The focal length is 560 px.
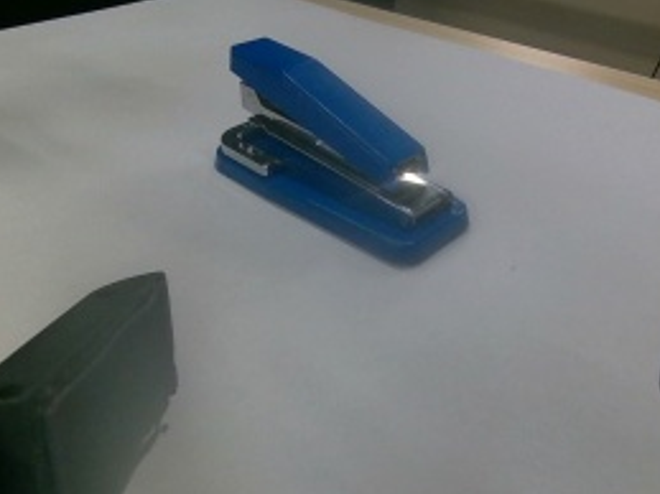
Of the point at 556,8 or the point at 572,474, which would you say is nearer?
the point at 572,474

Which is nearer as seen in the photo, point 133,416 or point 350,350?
point 133,416

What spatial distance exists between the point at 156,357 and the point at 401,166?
0.161 m

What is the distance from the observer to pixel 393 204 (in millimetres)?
229

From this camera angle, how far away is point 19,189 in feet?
0.933

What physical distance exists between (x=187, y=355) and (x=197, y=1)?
1.585 feet

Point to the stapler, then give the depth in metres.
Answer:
(337, 146), 0.240 metres

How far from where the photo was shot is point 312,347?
194 mm

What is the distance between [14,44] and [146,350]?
18.93 inches

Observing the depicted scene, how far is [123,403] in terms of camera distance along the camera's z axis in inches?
3.02

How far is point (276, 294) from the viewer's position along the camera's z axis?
0.216 meters

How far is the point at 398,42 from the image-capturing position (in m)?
0.460

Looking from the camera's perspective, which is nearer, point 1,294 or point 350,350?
point 350,350

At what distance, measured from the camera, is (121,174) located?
0.963ft

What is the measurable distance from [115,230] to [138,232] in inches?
0.42

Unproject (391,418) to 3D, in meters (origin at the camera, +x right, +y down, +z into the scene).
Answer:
(0.019, 0.053, 0.169)

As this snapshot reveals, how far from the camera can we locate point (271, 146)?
274 millimetres

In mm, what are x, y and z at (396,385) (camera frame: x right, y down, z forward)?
(22, 45, 179)
